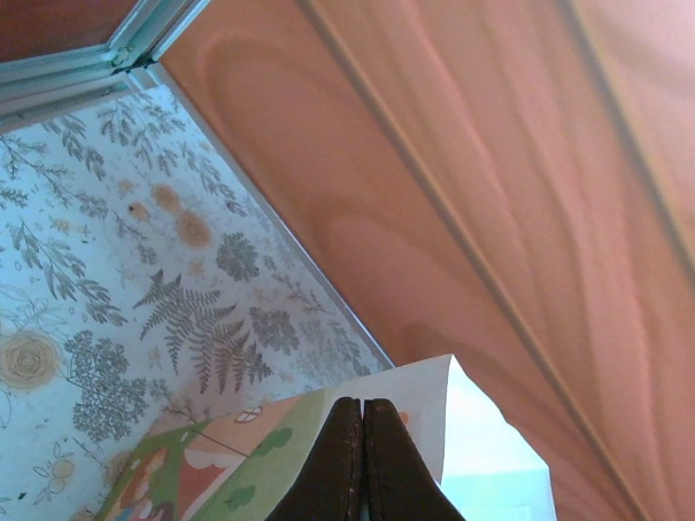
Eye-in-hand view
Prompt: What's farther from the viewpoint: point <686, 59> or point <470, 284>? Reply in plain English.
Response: Given point <686, 59> and point <470, 284>, the farther one from the lens is point <470, 284>.

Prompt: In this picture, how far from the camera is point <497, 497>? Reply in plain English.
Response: From where the picture was taken, point <497, 497> is about 23.6 centimetres away.

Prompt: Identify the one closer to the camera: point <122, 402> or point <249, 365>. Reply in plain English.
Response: Between point <122, 402> and point <249, 365>, the lens is nearest to point <122, 402>.

